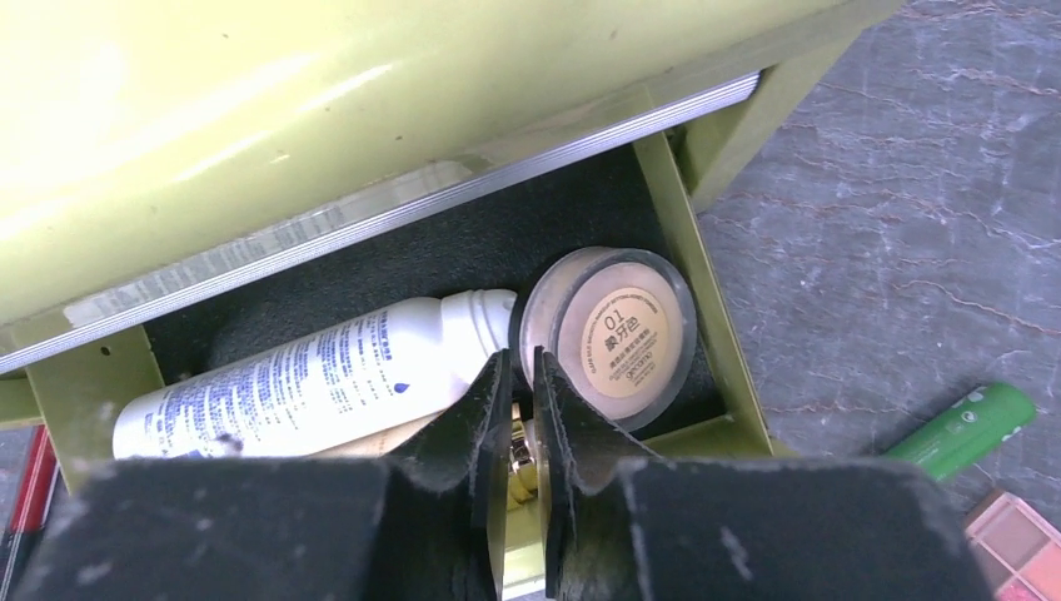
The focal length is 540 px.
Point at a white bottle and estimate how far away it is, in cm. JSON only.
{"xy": [380, 369], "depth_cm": 18.4}
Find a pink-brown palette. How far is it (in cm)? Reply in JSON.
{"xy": [1015, 539], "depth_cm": 20.3}
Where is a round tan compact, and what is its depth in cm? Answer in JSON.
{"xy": [606, 309], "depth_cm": 15.3}
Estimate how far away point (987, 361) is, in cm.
21.5
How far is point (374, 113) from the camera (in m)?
0.064
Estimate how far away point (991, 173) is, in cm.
21.8
